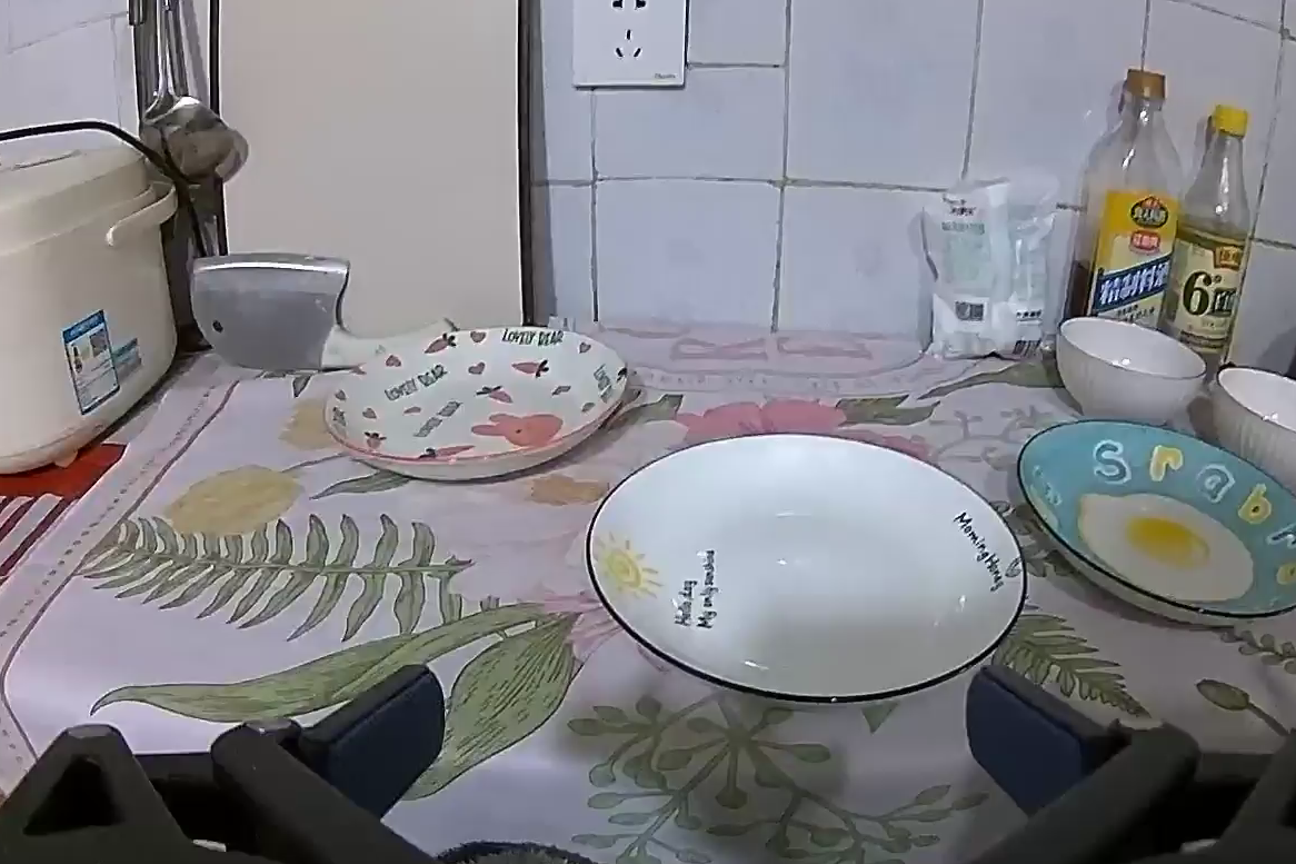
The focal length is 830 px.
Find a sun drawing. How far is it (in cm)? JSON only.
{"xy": [621, 568], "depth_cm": 38.3}
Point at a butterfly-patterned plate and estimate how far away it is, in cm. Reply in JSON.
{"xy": [461, 403], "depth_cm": 55.4}
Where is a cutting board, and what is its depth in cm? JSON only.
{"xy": [368, 41], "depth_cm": 54.1}
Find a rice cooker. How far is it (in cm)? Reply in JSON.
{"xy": [22, 287], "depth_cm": 41.0}
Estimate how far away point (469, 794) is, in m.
0.297
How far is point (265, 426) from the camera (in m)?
0.533
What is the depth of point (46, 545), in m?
0.406
